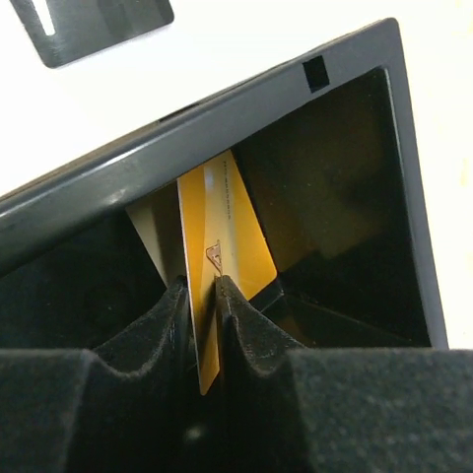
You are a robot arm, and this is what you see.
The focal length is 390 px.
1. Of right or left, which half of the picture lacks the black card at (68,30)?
Right
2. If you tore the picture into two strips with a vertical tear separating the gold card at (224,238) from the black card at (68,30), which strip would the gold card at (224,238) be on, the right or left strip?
Right
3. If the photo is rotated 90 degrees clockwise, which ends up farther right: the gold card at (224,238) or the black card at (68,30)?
The black card
